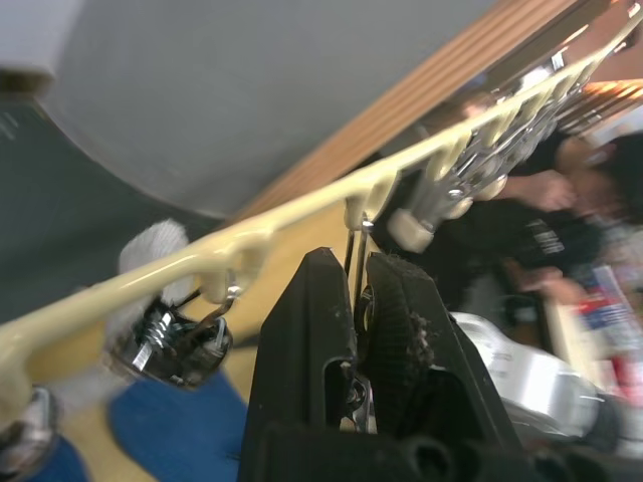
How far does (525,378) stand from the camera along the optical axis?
26.8cm

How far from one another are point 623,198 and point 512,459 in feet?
3.494

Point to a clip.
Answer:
(361, 254)

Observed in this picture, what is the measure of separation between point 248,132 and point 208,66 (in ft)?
0.485

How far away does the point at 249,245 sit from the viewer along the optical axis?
76mm

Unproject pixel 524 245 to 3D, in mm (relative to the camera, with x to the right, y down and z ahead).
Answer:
(503, 8, 981)

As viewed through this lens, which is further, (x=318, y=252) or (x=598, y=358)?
(x=598, y=358)

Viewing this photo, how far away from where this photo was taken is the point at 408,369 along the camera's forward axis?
65 mm

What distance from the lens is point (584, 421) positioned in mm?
277

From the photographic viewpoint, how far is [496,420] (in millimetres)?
60

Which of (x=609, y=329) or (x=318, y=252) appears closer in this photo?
(x=318, y=252)

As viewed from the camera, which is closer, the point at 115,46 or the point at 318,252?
the point at 318,252

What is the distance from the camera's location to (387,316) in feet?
0.247

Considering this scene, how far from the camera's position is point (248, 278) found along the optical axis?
0.082m

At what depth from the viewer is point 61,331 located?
6.9 cm

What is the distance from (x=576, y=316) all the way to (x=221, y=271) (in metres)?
1.104

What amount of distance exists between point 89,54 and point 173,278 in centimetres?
102.8

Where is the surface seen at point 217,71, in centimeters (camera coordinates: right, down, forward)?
(-21.1, -34.2, 78.8)
